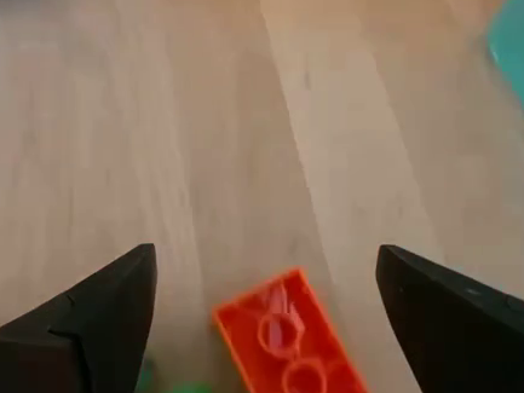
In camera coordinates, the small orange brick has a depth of 11.2 centimeters.
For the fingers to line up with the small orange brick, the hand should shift 0.6 centimeters to the right.
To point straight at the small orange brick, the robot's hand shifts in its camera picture down.
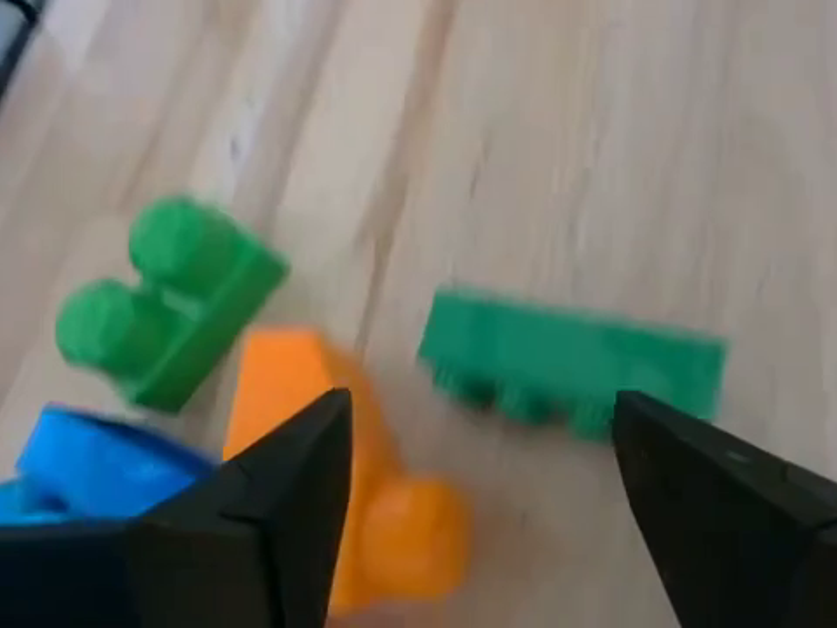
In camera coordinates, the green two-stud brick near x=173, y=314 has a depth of 17.0 centimeters.
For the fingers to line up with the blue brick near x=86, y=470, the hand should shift 10.0 centimeters to the left.
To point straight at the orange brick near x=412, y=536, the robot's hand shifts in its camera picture down.
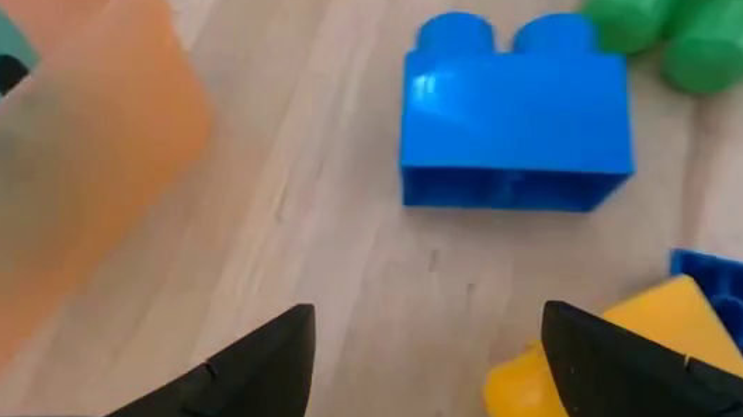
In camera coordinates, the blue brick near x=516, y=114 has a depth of 13.5 centimeters.
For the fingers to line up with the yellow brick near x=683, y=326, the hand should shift 6.2 centimeters to the right.
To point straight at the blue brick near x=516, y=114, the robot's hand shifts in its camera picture up.
